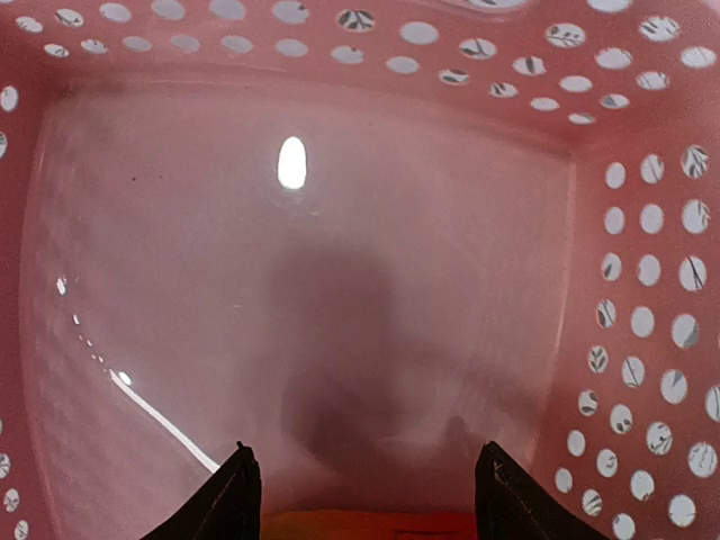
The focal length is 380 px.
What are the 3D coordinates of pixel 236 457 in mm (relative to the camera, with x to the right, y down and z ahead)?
(-31, 47, 84)

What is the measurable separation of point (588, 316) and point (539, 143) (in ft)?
0.20

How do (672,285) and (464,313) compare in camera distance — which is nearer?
(672,285)

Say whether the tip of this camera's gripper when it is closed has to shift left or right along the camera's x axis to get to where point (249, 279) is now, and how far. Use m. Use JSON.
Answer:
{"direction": "left", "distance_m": 0.034}

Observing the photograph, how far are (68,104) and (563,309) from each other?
187 millimetres

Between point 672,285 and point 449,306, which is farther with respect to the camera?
point 449,306

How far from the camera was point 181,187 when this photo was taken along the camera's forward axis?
0.10 metres

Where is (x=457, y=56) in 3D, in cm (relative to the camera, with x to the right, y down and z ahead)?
(2.3, -5.1, 8.1)

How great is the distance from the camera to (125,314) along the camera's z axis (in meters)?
0.10

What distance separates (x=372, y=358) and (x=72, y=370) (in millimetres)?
101

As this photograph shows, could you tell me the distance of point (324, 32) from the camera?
0.08 meters

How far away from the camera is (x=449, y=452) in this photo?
0.12 metres

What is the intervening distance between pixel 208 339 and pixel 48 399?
7.0 cm

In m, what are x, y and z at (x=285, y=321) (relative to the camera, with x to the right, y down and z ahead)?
(-0.022, 0.016, 0.110)

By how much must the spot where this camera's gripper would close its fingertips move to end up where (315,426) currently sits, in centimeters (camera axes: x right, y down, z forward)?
(-1.6, -0.2, 1.9)

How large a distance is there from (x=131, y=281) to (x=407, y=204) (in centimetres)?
8.8

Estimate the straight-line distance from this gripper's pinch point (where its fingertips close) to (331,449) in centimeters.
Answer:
2.4

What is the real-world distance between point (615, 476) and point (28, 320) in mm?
194

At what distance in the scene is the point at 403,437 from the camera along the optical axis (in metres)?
0.12

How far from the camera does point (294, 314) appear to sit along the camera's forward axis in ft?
0.36

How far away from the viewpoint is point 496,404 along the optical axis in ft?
0.40

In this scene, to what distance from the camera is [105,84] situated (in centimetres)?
9.7

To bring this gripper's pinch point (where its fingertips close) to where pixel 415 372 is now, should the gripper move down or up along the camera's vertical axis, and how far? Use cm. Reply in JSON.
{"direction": "up", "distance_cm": 1.9}

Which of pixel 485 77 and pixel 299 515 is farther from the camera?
pixel 299 515

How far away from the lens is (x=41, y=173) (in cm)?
9.5
